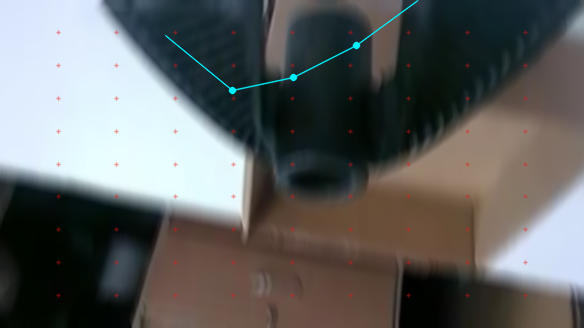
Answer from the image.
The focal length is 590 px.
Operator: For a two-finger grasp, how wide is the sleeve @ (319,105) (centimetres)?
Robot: 2.0 cm
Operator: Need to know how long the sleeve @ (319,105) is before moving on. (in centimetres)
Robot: 4.2 cm
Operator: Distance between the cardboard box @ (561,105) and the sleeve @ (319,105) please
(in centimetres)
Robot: 14.7 cm
